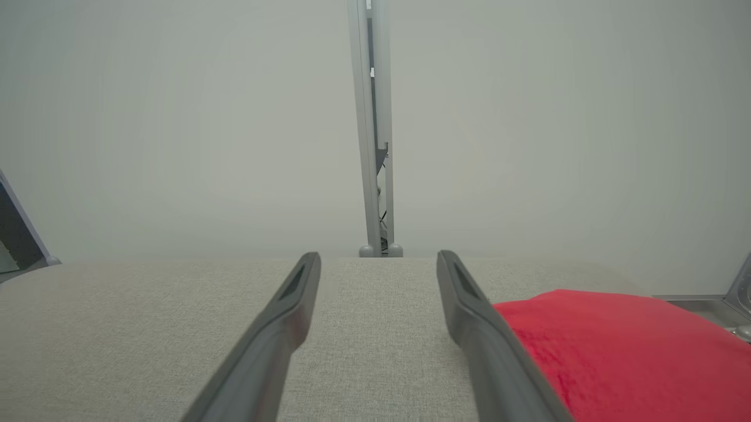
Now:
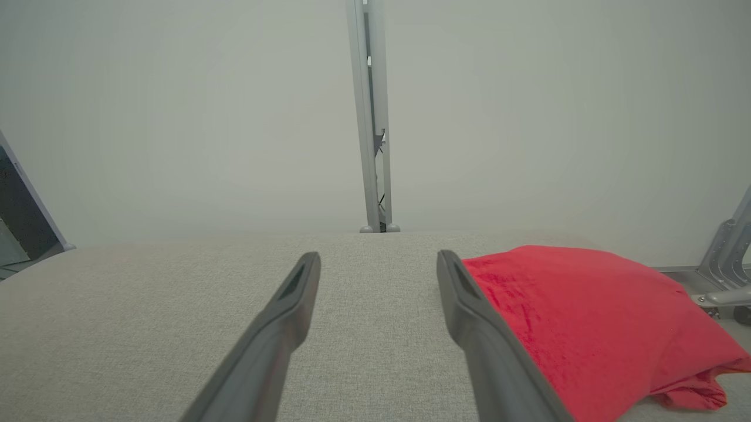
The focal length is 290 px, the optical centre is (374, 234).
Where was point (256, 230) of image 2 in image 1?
[248, 247]
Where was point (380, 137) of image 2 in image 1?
[383, 151]
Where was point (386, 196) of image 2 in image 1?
[388, 213]
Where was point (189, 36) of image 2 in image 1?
[179, 40]
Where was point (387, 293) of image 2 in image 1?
[384, 342]
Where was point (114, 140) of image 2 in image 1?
[99, 150]
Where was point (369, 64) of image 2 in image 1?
[372, 75]
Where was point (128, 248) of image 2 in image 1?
[100, 268]
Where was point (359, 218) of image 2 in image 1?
[359, 236]
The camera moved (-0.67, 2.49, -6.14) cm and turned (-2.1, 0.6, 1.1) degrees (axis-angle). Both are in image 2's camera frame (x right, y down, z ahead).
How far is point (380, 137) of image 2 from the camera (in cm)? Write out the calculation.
Match in image 1: (383, 151)
Lens distortion: small
With the camera's turn undone = (383, 151) rotated by (2.1, -0.6, -1.1) degrees = (378, 139)
Shift in x = 378 − 380 = -2 px, too small to triangulate
Estimated depth ≈ 72.9 cm
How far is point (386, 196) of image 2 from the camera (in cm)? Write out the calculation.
Match in image 1: (388, 213)
Lens distortion: small
With the camera's turn undone = (388, 213) rotated by (2.1, -0.6, -1.1) degrees = (384, 202)
Shift in y = 202 − 196 = 6 px, too small to triangulate
Estimated depth ≈ 80.0 cm
